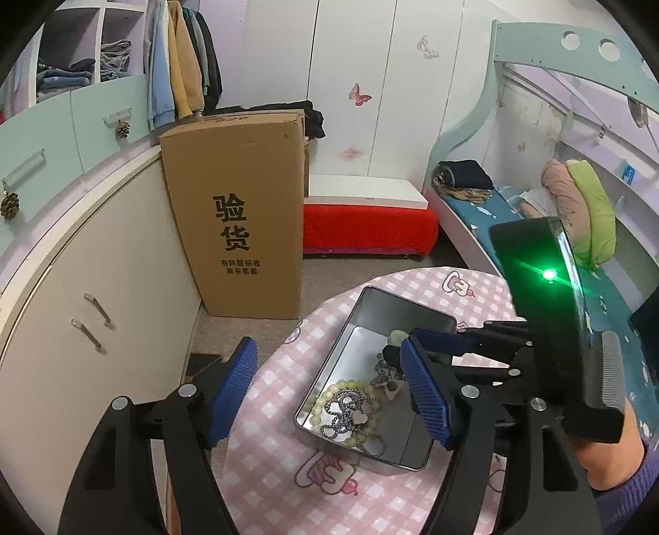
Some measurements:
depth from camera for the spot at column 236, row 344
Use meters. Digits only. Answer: 1.003
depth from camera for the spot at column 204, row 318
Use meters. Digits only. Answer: 1.073
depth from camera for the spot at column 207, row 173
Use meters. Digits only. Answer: 0.645
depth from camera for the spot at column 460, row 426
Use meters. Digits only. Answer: 0.061
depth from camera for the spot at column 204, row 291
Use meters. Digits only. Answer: 0.985
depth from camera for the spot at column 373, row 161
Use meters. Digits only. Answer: 1.381
